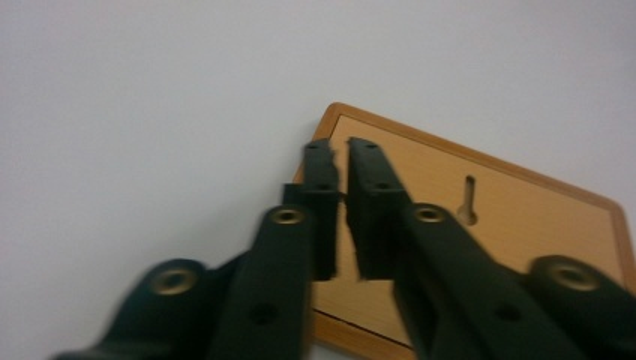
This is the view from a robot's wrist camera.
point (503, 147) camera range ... 22.2 cm.
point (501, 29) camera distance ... 30.4 cm.
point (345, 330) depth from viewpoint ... 12.1 cm.
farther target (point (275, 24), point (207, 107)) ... Point (275, 24).
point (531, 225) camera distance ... 16.9 cm.
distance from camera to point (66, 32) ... 22.0 cm.
